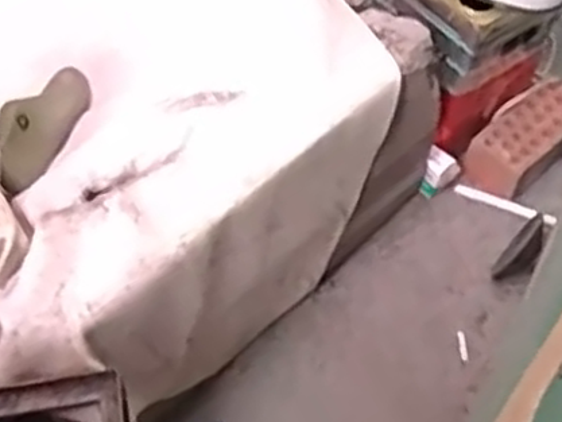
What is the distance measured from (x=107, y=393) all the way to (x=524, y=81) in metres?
0.97

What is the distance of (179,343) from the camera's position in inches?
44.74

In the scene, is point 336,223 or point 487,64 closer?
point 336,223

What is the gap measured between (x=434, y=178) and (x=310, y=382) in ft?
1.44

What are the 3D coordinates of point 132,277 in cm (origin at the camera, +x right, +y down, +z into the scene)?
(-17.8, 7.9, 103.9)

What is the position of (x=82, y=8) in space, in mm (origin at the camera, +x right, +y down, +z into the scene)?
(-342, -349, 1500)

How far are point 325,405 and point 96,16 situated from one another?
2.464 feet

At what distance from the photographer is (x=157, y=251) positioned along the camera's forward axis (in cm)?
106.2

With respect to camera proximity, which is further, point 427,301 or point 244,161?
point 427,301

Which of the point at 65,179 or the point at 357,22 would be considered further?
the point at 357,22

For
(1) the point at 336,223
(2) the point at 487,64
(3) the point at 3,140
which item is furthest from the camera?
(2) the point at 487,64

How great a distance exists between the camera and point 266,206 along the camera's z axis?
1.18 metres

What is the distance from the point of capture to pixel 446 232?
4.990ft

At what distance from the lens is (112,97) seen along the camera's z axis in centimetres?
126.4

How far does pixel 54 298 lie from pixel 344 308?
0.55m

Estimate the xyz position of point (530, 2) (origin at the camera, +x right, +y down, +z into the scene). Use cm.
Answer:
(38.0, -31.9, 135.5)

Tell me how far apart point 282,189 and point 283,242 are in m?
0.11

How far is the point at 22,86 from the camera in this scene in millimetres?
1426

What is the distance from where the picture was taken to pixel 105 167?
1107 millimetres

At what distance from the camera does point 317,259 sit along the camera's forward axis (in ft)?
4.52

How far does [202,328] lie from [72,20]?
63.2 cm

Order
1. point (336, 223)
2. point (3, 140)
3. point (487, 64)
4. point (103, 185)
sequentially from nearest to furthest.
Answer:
point (103, 185), point (3, 140), point (336, 223), point (487, 64)

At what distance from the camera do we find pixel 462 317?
140.9 cm
